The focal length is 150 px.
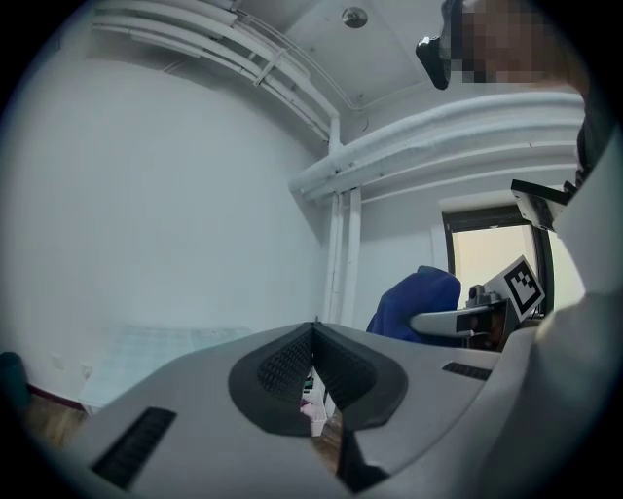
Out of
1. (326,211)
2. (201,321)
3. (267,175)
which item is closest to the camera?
(201,321)

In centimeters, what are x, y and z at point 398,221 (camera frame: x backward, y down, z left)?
(-108.3, -23.4, -70.9)

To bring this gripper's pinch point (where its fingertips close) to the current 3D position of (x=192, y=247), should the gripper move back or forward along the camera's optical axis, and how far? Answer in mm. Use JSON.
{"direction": "forward", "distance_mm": 659}

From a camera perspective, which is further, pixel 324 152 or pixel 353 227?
pixel 324 152

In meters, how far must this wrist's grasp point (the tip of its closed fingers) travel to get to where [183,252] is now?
1.001

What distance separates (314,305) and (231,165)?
1.492 m

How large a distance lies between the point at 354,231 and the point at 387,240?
0.292 meters

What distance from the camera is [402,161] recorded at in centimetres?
81.6

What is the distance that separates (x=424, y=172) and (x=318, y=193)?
96.7 cm

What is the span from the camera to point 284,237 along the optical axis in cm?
128.0

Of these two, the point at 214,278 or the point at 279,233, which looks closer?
the point at 214,278

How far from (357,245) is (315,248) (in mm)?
554

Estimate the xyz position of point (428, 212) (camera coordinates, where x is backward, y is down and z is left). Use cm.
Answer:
(-92.3, -28.5, -88.9)

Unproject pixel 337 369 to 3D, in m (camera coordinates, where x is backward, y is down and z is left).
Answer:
(-0.074, 0.072, -0.016)

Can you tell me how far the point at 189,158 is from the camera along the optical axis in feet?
2.404

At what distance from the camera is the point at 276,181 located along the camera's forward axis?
4.110 feet

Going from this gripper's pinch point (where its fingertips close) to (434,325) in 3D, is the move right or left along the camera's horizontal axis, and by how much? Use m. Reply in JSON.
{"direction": "right", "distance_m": 0.133}

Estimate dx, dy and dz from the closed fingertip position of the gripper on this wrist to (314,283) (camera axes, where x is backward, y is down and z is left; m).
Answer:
(-1.394, 0.287, -0.028)

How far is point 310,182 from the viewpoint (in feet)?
3.988

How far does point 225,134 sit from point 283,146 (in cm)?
60.6

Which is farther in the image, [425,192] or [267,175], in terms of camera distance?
[267,175]

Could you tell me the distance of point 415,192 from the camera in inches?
39.90

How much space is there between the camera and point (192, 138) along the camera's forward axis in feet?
2.379

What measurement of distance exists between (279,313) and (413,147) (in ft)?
5.236

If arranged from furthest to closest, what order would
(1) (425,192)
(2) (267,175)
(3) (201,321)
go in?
(2) (267,175)
(1) (425,192)
(3) (201,321)

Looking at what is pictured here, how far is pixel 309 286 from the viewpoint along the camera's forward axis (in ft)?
4.741

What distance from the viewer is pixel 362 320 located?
3.628ft
